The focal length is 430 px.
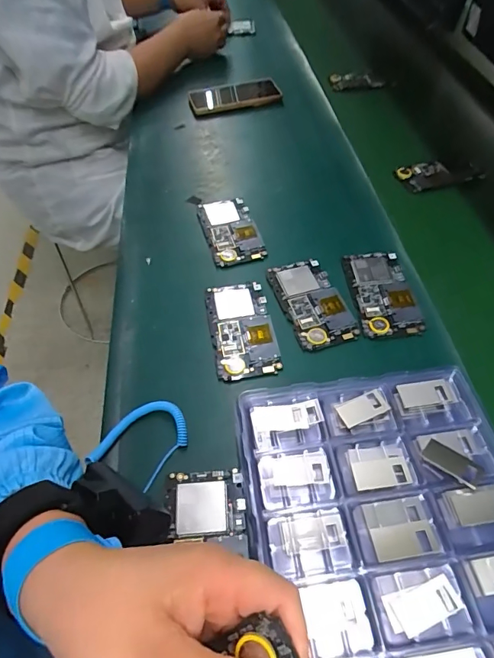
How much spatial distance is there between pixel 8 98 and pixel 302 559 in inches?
32.41

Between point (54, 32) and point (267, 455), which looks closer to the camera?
point (267, 455)

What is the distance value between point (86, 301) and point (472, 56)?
1.25 metres

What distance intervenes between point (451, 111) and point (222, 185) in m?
0.72

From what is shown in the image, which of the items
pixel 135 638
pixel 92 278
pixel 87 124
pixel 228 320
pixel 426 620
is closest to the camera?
pixel 135 638

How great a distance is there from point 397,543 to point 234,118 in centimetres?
71.7

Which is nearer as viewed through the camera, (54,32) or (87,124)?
(54,32)

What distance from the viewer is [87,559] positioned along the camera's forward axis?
199mm

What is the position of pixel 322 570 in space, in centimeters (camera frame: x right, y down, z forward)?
(5.3, 16.8, 29.7)

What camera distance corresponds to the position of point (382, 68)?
135.5cm

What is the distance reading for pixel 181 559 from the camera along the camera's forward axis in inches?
7.57

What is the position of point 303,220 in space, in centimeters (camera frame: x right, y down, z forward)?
(8.4, -16.2, 64.7)

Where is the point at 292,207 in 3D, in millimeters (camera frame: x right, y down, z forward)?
(69, -184, 660)

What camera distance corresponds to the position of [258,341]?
45.4cm

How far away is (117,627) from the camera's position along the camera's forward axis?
171 mm

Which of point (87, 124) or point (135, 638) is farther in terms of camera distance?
point (87, 124)

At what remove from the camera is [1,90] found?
2.370ft

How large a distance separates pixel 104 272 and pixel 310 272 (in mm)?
1082

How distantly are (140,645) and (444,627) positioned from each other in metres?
0.21

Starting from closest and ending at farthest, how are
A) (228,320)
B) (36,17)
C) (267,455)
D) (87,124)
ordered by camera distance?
(267,455)
(228,320)
(36,17)
(87,124)

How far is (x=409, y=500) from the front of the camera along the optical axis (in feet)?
1.05

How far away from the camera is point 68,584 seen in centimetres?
18.6

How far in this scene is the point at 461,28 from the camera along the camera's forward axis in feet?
2.88
